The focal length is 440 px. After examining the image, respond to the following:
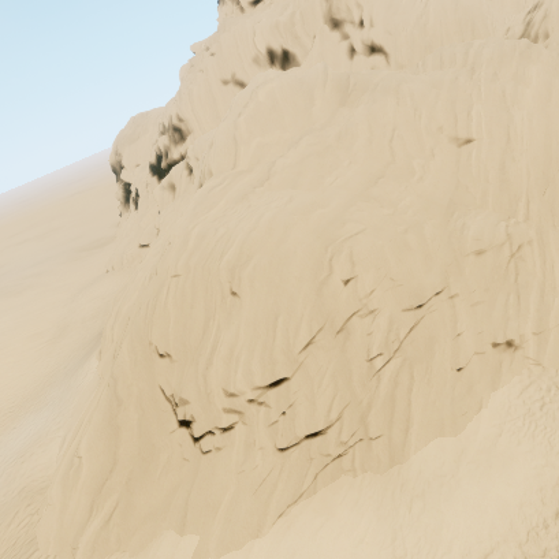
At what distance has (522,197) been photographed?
21.4 m

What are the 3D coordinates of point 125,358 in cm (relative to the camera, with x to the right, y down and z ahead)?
(-608, 310, 1888)

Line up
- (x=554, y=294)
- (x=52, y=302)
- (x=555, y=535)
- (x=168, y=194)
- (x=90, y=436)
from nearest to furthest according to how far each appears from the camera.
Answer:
(x=555, y=535), (x=90, y=436), (x=554, y=294), (x=168, y=194), (x=52, y=302)

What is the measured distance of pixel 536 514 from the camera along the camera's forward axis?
49.9 ft

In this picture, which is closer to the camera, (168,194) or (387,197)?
(387,197)

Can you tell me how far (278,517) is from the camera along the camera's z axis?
17133mm

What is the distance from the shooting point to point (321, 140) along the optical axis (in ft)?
75.9

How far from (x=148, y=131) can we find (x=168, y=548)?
60714 mm

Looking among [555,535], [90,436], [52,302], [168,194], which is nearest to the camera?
[555,535]

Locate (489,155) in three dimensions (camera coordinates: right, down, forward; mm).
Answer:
(11585, -6844, 22327)

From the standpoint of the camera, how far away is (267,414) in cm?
1690

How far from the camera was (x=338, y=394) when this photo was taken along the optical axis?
17.1 m

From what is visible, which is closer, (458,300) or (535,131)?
(458,300)

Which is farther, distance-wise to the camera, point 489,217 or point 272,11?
point 272,11

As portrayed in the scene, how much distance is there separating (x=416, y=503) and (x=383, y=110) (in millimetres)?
19619

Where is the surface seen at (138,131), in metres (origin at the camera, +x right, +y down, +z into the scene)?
(-20.86, -22.53, 67.49)

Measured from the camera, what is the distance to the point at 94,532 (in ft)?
59.9

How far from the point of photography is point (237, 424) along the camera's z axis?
17.6 m

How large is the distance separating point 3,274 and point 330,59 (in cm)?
6988

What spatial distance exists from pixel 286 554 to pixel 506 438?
9578 millimetres

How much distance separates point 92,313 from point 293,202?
94.9 feet

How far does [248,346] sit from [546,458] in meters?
12.3

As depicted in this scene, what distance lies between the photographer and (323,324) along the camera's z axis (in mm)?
16433
